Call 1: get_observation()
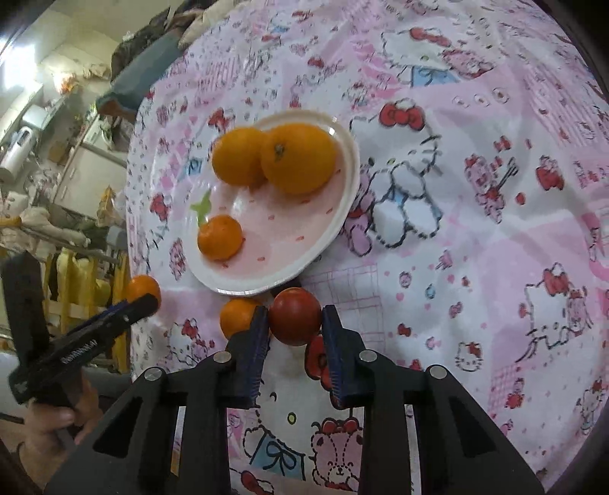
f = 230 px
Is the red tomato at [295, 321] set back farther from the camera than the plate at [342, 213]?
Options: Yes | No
No
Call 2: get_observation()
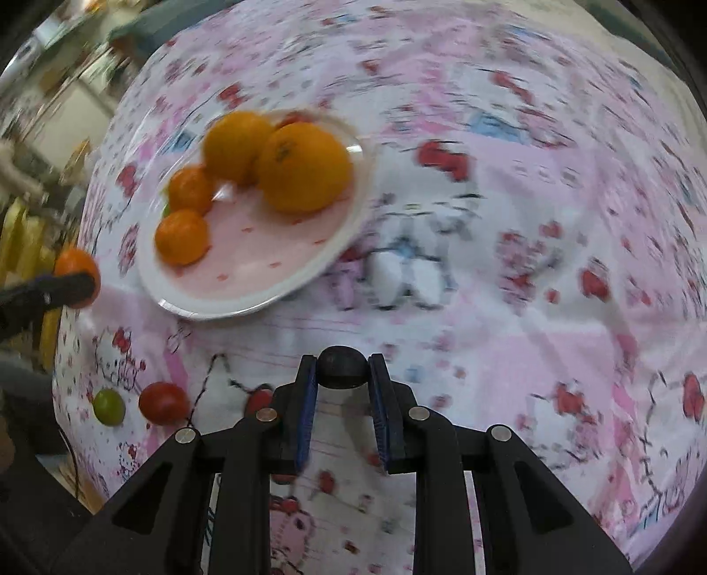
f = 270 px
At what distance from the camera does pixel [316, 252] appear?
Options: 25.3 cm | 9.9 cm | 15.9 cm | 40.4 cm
15.9 cm
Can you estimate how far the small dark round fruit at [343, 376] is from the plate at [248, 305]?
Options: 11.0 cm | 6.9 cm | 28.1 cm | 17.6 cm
6.9 cm
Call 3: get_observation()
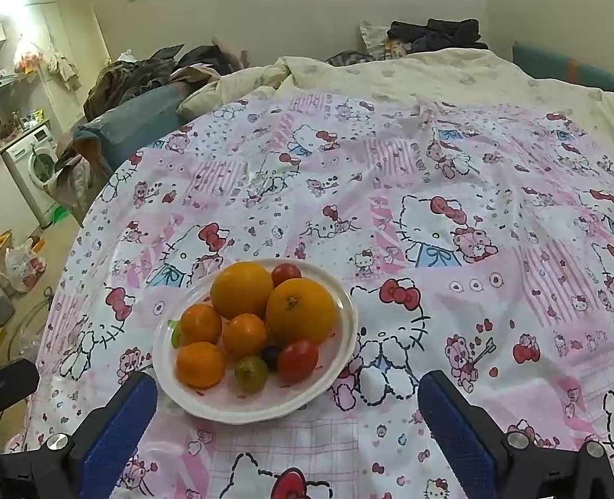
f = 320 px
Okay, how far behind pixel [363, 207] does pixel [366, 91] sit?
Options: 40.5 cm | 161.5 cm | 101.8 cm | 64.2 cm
40.5 cm
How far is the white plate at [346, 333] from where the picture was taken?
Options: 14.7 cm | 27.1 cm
27.1 cm
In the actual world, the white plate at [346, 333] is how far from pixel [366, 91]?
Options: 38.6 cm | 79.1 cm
79.1 cm
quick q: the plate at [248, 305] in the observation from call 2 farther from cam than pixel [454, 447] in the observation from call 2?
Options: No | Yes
Yes
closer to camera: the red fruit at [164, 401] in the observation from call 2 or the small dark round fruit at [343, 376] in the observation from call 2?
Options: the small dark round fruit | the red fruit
the small dark round fruit
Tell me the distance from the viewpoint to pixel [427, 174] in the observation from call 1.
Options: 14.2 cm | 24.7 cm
14.2 cm
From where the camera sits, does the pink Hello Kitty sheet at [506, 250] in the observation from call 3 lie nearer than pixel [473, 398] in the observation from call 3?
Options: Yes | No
No
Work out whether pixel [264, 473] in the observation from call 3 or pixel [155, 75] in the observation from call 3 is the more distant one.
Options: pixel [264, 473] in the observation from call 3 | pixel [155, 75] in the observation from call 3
pixel [155, 75] in the observation from call 3
